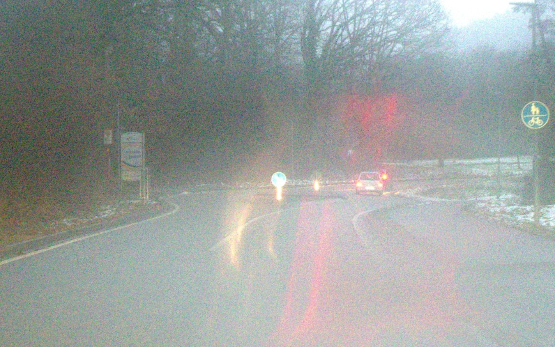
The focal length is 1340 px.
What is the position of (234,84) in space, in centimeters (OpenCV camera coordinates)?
(-191, -389, 5864)

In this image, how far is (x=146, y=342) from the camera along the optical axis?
11594 millimetres

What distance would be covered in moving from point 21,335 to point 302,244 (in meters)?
43.1

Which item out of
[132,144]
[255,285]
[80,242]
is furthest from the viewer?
[132,144]

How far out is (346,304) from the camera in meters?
15.0

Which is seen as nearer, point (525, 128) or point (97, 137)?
point (525, 128)

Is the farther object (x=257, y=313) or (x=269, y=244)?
(x=269, y=244)

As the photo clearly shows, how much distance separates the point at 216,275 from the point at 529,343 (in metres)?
7.75

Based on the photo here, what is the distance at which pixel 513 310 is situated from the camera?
14562 mm

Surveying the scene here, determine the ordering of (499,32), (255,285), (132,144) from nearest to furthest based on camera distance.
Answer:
(255,285)
(499,32)
(132,144)

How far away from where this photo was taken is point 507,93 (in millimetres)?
29249

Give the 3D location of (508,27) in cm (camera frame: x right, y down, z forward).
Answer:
(502, -316, 2904)

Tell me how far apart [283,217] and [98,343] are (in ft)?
143

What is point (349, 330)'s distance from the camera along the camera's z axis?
12.5 metres

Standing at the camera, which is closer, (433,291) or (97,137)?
(433,291)

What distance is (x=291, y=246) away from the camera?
54.8 m

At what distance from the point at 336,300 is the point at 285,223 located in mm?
39188

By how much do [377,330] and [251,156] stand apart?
42.3 metres

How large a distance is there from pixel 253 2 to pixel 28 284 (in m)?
44.2

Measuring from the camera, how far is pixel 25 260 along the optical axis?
21407mm

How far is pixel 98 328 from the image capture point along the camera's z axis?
498 inches

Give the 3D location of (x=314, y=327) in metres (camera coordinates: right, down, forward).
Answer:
(0.35, 1.46, 12.77)

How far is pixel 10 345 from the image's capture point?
36.9 ft
